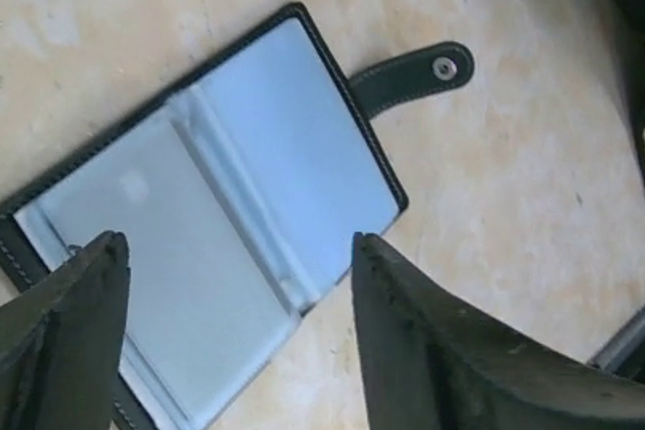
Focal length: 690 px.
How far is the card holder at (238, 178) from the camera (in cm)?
26.7
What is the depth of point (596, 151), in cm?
41.7
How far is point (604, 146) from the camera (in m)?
0.422
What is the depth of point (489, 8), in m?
0.367
